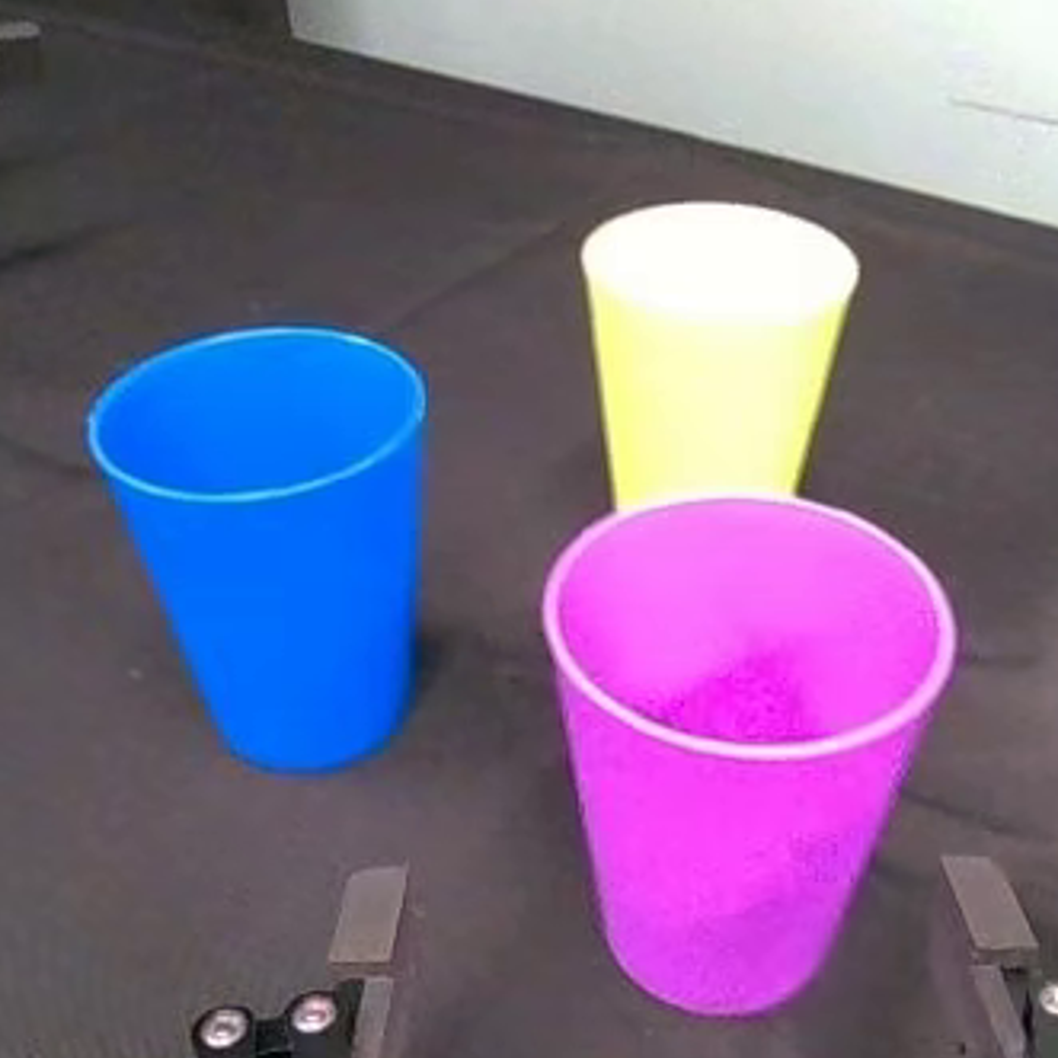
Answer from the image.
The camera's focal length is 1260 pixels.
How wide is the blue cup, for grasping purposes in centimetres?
5.3cm.
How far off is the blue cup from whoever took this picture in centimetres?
22.7cm.
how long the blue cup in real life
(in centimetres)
9.4cm.
